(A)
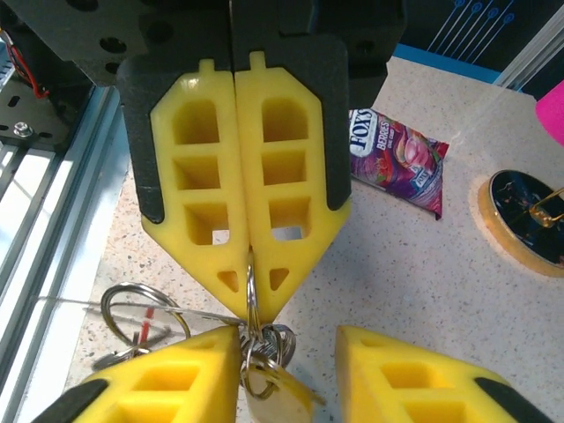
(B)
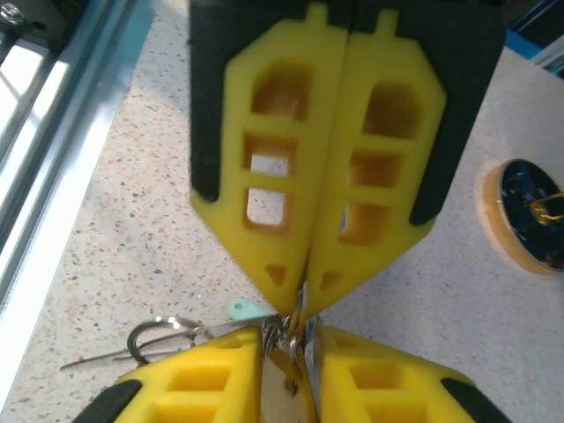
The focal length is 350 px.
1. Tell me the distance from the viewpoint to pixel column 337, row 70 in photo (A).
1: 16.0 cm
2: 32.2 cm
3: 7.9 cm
3
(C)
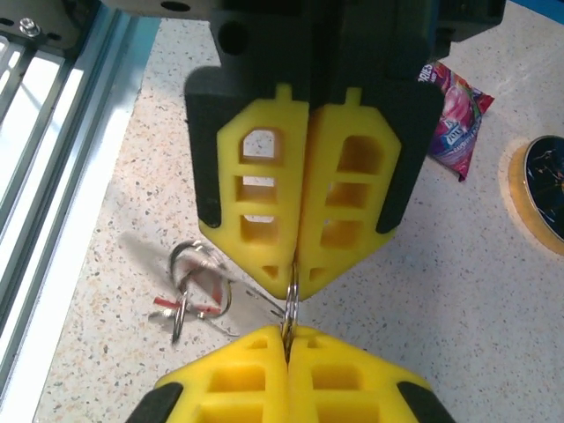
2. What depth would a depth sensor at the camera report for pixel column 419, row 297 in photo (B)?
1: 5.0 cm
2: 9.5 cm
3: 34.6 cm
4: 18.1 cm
3
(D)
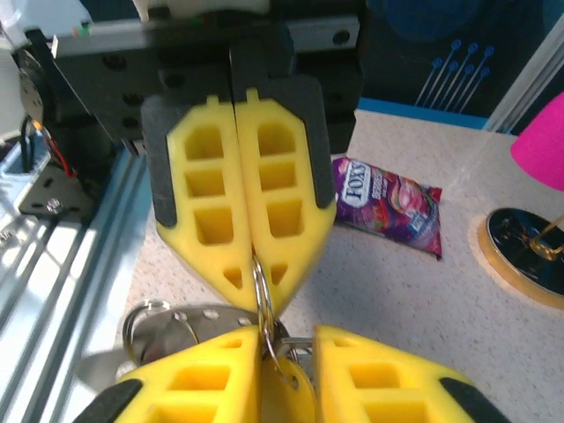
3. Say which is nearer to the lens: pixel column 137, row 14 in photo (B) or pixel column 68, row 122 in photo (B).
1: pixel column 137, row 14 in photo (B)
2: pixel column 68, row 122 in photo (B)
2
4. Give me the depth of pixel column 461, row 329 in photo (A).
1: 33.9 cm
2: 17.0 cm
1
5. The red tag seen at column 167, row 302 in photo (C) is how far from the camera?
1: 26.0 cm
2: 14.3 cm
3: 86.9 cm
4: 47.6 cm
1
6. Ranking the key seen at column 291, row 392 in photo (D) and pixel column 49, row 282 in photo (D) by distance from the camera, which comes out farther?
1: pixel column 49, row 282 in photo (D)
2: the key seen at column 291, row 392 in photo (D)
1
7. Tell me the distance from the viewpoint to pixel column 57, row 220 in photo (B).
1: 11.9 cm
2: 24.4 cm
2
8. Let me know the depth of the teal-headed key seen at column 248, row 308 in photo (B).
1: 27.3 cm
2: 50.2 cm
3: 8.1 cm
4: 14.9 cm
1
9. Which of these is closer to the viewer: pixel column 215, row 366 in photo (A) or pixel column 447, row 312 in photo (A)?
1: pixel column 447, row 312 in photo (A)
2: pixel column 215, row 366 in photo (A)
2
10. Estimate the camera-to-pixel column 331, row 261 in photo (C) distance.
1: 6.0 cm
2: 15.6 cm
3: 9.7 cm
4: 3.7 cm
3
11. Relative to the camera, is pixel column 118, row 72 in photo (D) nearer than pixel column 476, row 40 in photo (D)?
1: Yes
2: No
1
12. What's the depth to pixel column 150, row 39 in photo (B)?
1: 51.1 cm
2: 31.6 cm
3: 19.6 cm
2
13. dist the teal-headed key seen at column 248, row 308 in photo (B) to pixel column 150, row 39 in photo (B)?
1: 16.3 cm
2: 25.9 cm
2
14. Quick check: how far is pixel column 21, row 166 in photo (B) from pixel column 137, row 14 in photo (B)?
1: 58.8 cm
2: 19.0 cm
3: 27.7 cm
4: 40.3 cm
2
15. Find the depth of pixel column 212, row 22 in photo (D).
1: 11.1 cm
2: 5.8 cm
1
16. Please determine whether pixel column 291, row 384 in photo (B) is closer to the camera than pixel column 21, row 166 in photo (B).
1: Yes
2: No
1
